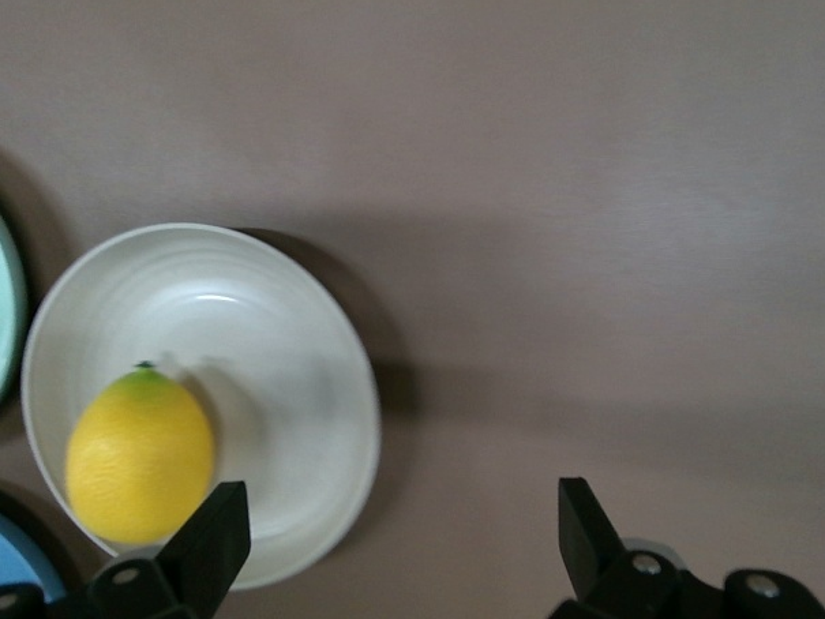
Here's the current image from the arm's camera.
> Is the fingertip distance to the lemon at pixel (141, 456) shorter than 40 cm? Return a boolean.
true
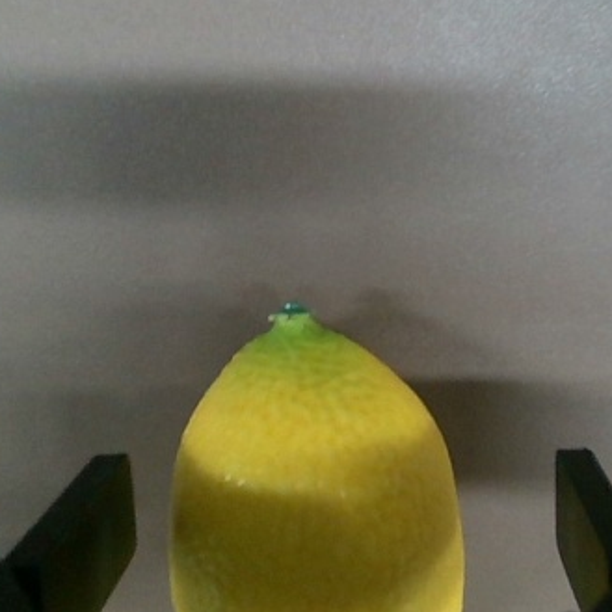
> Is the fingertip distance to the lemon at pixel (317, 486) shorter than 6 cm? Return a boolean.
true
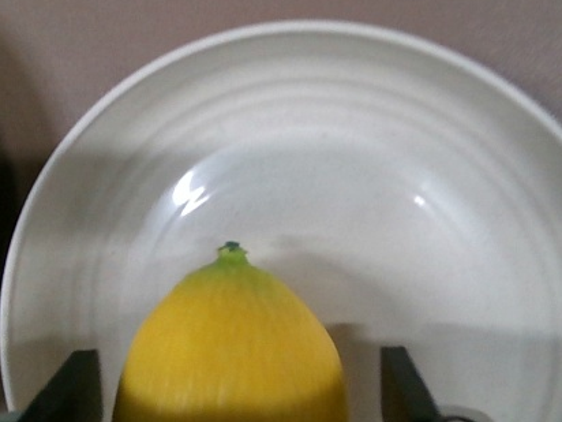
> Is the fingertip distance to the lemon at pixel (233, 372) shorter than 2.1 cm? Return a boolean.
false
